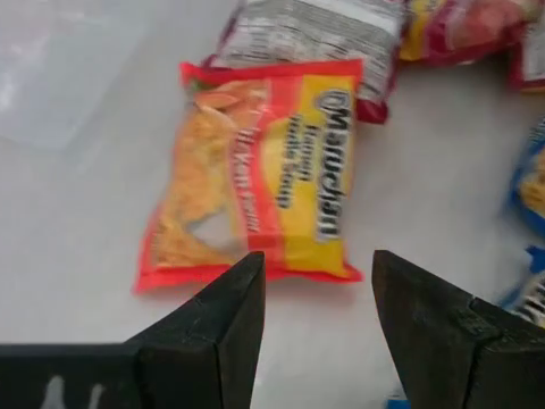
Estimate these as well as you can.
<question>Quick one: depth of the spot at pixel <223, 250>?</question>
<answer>That's 19.0cm.</answer>
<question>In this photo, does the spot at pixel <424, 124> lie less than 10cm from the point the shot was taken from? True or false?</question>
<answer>false</answer>
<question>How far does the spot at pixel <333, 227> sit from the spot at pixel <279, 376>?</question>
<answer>I get 8.0cm.</answer>
